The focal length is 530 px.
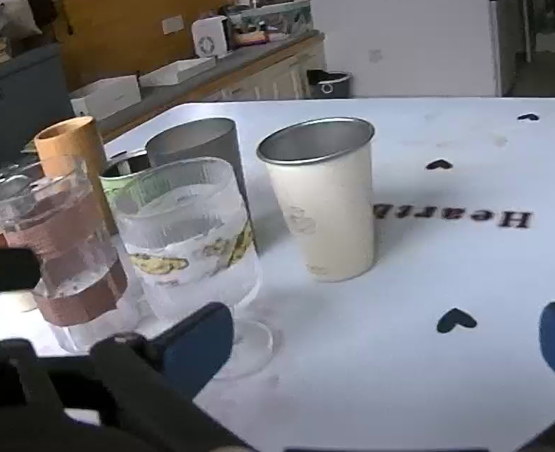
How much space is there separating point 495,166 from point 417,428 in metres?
0.324

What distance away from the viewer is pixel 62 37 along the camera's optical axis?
2.278 metres

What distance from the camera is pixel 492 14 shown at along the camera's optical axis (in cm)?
256.7

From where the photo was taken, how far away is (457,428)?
244 millimetres

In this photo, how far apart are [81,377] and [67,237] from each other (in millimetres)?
273

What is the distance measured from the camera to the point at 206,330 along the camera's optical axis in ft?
0.406

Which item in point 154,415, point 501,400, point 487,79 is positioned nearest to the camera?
point 154,415

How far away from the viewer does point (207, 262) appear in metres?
0.275

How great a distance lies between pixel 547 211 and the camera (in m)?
0.396

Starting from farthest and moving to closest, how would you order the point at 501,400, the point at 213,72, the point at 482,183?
the point at 213,72, the point at 482,183, the point at 501,400

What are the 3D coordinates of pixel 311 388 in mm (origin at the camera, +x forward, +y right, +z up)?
(298, 17, -94)

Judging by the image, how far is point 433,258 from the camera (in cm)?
38.1

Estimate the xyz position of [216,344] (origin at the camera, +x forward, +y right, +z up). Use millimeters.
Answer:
(129, -16, -29)

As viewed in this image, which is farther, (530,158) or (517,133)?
(517,133)

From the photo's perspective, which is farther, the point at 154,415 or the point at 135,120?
the point at 135,120

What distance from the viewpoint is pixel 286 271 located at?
41.5cm

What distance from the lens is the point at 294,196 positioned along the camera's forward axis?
353mm

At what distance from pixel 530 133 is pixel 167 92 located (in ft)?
6.276

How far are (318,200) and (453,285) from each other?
110 millimetres

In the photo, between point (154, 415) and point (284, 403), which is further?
point (284, 403)

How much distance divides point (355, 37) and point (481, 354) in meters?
3.052

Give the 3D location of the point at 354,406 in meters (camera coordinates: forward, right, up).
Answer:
(0.278, 0.039, -0.100)

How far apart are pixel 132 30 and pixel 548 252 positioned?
2.704m
